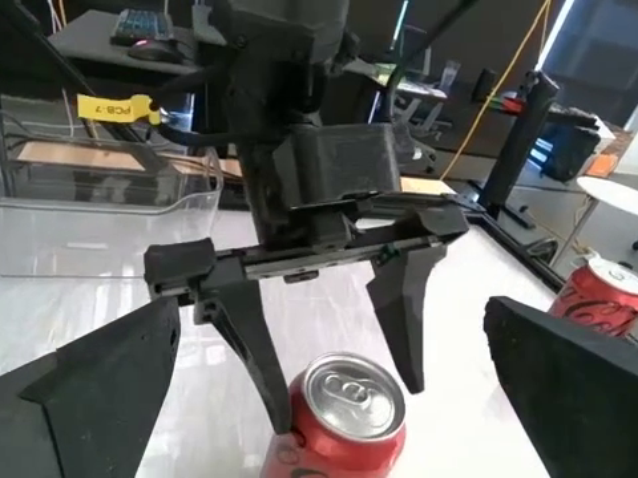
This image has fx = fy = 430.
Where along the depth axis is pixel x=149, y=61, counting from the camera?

99.9 cm

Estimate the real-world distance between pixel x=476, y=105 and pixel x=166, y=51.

239.7 cm

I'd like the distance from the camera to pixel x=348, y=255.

24.7 cm

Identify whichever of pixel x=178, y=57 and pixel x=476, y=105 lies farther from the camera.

pixel x=476, y=105

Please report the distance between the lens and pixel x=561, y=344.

8.2 cm

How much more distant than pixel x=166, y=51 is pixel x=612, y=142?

359.2 cm

